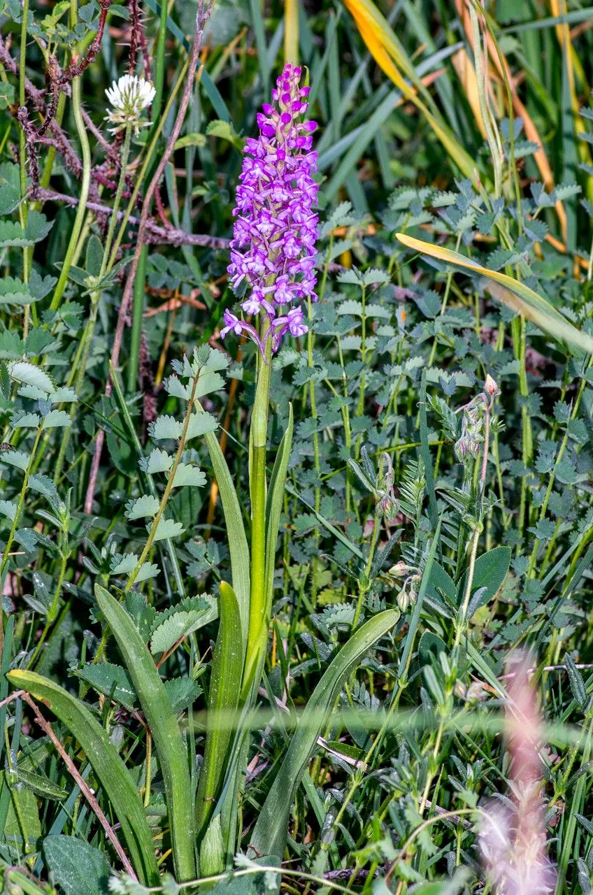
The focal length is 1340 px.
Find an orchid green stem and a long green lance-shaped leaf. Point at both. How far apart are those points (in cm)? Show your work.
Orchid green stem: at (259, 514), depth ~ 49.3 cm
Long green lance-shaped leaf: at (270, 552), depth ~ 50.8 cm
Difference across the image ~ 1.6 cm
Depth difference = 50.8 - 49.3 = 1.5 cm
Distance = sqrt(difference across the image**2 + depth difference**2) = sqrt(1.6**2 + 1.5**2) = 2.2 cm
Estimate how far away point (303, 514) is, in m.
0.599
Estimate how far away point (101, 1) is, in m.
0.571
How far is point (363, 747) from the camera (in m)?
0.526
